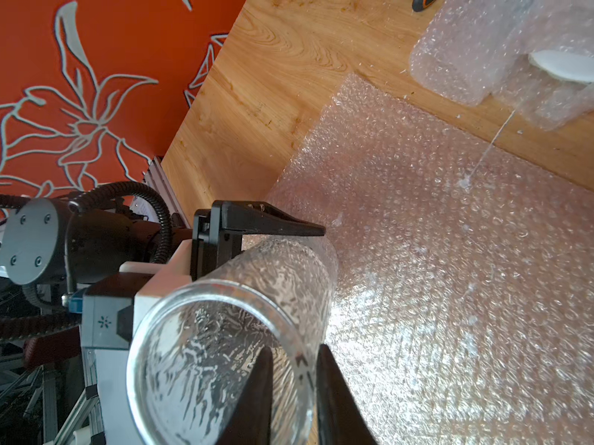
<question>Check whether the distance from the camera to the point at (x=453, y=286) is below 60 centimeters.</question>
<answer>yes</answer>
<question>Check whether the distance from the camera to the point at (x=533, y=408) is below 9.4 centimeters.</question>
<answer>no</answer>
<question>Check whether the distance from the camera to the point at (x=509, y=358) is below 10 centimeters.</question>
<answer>no</answer>
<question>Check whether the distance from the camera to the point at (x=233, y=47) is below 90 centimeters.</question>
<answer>yes</answer>
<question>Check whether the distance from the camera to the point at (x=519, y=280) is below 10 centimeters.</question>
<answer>no</answer>
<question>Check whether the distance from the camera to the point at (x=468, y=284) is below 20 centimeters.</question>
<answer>no</answer>
